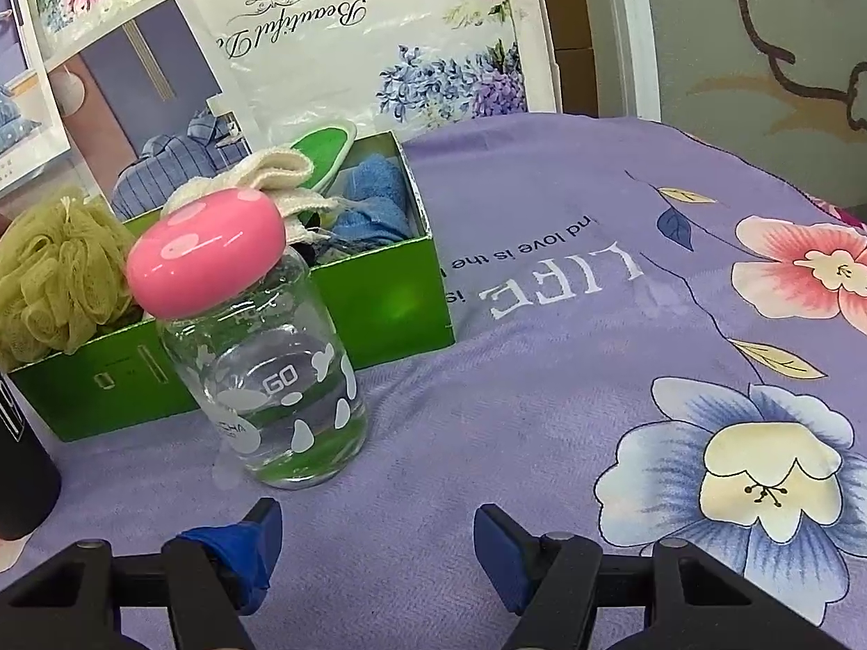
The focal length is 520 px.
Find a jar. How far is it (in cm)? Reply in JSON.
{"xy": [244, 324], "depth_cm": 18.5}
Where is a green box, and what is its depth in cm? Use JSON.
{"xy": [387, 305], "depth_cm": 25.8}
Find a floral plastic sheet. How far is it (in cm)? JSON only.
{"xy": [387, 32], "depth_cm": 42.9}
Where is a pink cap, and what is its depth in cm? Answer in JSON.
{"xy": [201, 255], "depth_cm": 16.4}
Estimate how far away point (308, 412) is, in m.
0.21
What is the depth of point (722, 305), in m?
0.25
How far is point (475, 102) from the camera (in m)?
0.49
